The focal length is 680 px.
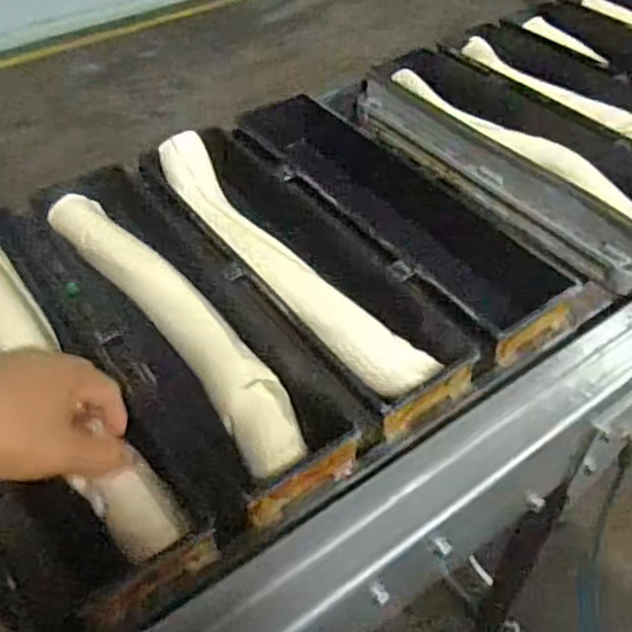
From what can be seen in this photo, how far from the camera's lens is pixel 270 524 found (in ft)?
1.422

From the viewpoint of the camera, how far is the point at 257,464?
455 millimetres

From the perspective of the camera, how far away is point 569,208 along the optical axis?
639mm

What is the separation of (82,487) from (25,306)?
0.612ft

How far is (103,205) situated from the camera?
682 mm

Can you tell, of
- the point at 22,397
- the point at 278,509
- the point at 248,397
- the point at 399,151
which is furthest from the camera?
the point at 399,151

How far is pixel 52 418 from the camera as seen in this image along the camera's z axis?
1.292 feet

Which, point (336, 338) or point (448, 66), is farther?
point (448, 66)

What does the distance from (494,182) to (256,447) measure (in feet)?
1.315

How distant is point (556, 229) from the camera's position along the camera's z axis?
25.66 inches

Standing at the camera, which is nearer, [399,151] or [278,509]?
[278,509]

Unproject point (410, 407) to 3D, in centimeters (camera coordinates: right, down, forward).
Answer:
(6.8, 6.5, 48.3)

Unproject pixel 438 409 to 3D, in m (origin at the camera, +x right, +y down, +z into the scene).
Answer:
(0.091, 0.070, 0.504)

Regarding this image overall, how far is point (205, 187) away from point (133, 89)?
221.7 centimetres

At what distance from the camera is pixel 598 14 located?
0.886m

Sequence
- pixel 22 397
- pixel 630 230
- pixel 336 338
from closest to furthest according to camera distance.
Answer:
pixel 22 397, pixel 336 338, pixel 630 230

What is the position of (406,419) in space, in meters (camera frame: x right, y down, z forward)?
(0.064, 0.074, 0.482)

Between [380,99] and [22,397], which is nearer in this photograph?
[22,397]

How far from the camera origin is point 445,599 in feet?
3.943

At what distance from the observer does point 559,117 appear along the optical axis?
0.740 metres

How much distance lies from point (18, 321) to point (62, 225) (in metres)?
0.123

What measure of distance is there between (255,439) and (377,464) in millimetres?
88
